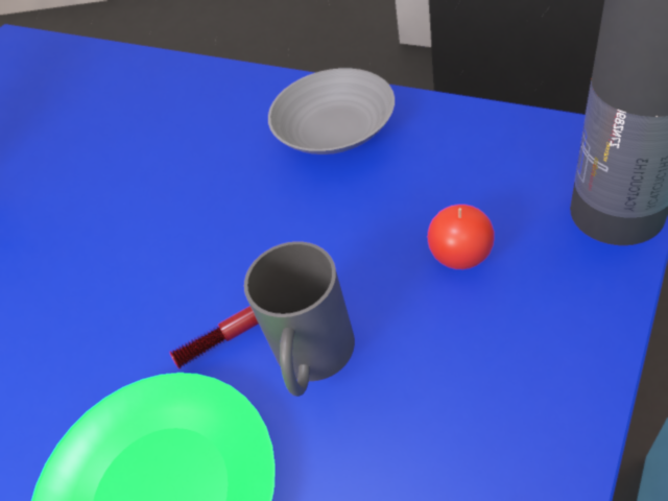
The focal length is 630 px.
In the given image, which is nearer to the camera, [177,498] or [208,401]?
[177,498]

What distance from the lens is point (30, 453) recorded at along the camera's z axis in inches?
22.28

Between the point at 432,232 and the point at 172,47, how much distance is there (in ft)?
7.492

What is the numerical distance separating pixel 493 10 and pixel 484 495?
143.1 centimetres

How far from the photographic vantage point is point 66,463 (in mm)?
534

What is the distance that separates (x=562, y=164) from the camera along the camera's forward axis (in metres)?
0.677

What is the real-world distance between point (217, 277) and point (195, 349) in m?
0.099

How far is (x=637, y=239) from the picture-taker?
59.1 cm

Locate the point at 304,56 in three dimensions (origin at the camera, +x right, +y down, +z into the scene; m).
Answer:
(-0.112, -0.729, 2.380)

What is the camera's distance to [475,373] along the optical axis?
0.542 meters

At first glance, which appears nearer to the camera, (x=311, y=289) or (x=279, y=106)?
(x=311, y=289)

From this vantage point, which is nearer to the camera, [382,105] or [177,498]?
[177,498]

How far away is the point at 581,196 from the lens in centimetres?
59.0

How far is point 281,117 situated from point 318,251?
30.9cm

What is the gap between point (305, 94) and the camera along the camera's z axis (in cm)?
80.2

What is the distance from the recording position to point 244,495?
0.497 m

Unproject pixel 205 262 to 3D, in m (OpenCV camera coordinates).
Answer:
(-0.138, 0.013, 0.676)

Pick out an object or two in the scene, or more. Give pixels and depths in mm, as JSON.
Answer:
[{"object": "mug", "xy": [309, 329], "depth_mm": 501}, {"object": "bolt", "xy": [215, 337], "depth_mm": 586}, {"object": "bowl", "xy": [331, 111], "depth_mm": 796}]
